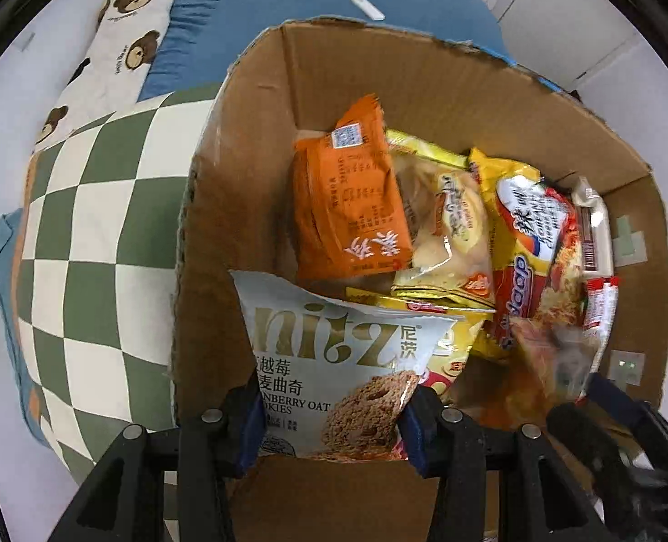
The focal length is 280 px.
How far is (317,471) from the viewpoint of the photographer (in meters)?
0.127

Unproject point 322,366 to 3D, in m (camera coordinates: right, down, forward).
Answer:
(-0.003, 0.029, 0.082)

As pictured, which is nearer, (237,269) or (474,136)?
(237,269)

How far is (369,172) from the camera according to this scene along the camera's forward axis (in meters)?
0.151

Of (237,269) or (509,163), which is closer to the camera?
(237,269)

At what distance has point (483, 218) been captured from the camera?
0.166m

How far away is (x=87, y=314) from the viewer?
0.587 ft

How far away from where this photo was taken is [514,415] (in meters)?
0.135

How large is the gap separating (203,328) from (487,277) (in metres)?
0.155

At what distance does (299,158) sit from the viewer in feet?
0.552

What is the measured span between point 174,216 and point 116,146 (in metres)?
0.113

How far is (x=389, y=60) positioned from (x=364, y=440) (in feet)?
0.607

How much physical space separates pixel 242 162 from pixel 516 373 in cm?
20.1

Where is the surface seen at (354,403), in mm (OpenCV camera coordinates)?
(7, 42, 83)

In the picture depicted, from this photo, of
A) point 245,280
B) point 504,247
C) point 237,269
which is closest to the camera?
point 245,280

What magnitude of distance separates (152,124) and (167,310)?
0.167 meters

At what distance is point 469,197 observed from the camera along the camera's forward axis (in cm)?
16.5

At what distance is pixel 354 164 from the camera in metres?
0.153

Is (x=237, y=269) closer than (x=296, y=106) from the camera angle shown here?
Yes

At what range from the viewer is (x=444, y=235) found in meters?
0.148

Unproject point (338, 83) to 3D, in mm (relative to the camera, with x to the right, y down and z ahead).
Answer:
(4, -117, 146)

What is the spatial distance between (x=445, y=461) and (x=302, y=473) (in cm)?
10.1

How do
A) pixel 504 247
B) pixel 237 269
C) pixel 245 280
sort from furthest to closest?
pixel 504 247 > pixel 237 269 > pixel 245 280
